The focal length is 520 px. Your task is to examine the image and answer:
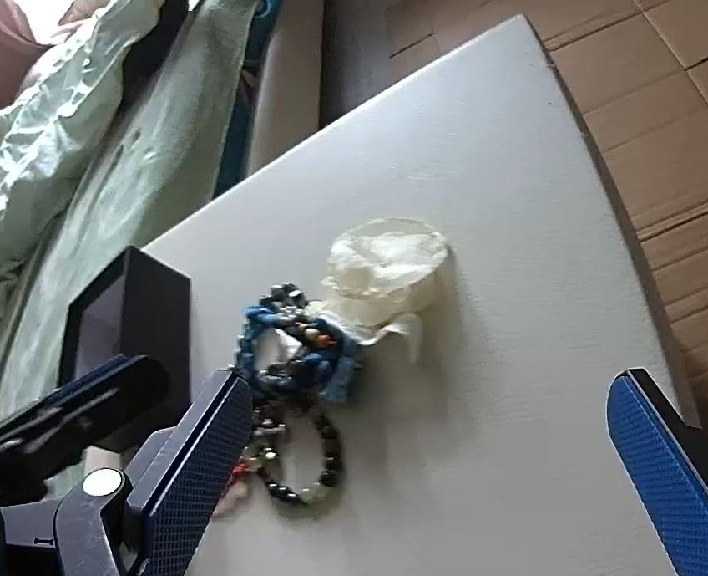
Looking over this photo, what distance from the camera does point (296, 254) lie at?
31.8 centimetres

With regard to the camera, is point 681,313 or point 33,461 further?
point 681,313

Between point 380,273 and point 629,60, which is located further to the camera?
point 629,60

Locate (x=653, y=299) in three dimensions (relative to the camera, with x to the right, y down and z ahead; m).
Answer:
(0.114, 0.007, 0.174)

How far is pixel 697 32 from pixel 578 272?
2.561 feet

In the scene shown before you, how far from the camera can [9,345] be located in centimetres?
71.2

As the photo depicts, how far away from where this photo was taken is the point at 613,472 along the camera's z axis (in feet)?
0.500

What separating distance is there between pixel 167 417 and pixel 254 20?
89.3cm

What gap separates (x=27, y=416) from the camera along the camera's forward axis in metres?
0.213

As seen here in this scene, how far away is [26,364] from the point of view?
61.1 cm

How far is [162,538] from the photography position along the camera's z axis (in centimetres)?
7.5

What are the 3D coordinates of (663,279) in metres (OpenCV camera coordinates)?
(0.390, -0.004, 0.569)

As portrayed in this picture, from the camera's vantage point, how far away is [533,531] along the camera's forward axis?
6.42 inches

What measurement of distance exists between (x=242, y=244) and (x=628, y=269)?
10.34 inches

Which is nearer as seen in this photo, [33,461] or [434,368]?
[33,461]

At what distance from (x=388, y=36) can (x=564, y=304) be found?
3.963ft

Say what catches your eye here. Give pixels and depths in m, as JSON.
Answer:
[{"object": "box", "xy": [136, 325], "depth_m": 0.323}]

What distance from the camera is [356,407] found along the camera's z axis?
0.242 m
